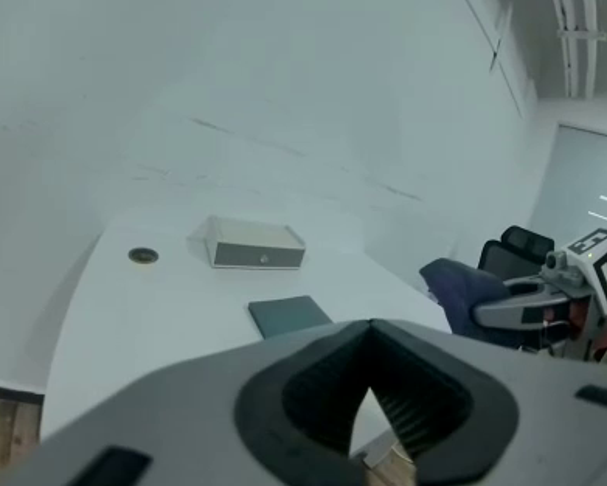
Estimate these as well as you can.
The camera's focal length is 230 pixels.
Along the camera's viewing axis, the notebook seen at x=289, y=315 is 0.46 meters out.
Along the camera's viewing axis, the spot at x=407, y=143 is 0.79 meters out.
Along the camera's viewing axis, the spot at x=194, y=188 is 0.57 meters out.
Along the camera's viewing axis, the spot at x=404, y=10 is 0.51 meters out.
Along the camera's viewing axis, the spot at x=244, y=215 is 0.66 meters out.
Along the camera's viewing axis, the spot at x=464, y=140 is 0.95 meters out.
The depth gap between the spot at x=171, y=320 and the farther spot at x=357, y=277 is 0.35 meters.
